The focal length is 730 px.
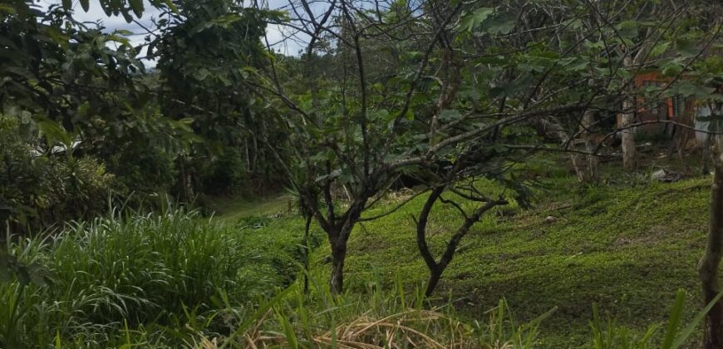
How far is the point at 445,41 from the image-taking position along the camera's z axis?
3.70 meters

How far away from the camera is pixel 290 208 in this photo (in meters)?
13.4

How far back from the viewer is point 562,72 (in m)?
3.86

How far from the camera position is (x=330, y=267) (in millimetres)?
6367

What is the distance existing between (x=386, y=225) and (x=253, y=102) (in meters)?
6.23

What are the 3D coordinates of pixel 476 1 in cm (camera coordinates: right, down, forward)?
(53, -80, 335)

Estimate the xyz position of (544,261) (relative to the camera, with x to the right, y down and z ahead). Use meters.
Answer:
(1.47, 0.70, 5.86)

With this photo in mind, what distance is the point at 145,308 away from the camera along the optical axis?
415 centimetres

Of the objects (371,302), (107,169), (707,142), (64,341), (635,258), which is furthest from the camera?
(107,169)

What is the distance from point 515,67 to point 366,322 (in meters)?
1.88

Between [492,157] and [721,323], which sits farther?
[492,157]

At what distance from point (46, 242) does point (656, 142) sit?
10.9 m

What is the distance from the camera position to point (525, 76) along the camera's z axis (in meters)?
3.55

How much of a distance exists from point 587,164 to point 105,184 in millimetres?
8022

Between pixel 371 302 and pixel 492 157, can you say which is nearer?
pixel 371 302

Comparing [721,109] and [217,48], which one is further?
[721,109]

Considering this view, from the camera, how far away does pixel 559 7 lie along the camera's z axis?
13.0 ft

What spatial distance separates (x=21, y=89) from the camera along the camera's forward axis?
8.05ft

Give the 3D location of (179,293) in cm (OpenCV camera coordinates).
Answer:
(-107, 70, 428)

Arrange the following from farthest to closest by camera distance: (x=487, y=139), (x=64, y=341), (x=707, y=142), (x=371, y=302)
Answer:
1. (x=707, y=142)
2. (x=487, y=139)
3. (x=64, y=341)
4. (x=371, y=302)

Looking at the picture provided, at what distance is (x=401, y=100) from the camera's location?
4273 mm

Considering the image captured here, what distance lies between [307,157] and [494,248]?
10.6ft

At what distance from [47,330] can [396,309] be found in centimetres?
186
